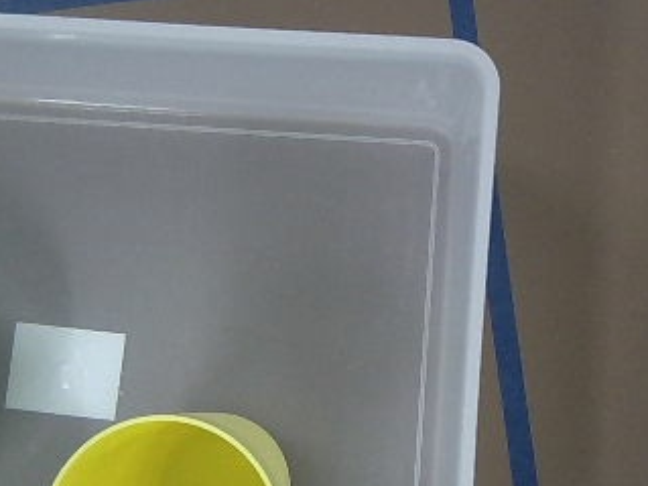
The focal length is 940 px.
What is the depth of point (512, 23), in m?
0.393
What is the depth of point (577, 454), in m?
0.380
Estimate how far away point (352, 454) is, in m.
0.381
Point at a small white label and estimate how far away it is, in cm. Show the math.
Location: (68, 369)
Opposite edges: (10, 365), (119, 377)
Size in the image = √((119 - 10)² + (377 - 365)²) = 110 px
Actual size ≈ 4.5 cm
Depth = focal length × actual size / size in the image = 940 × 4.5 / 110 = 38.5 cm
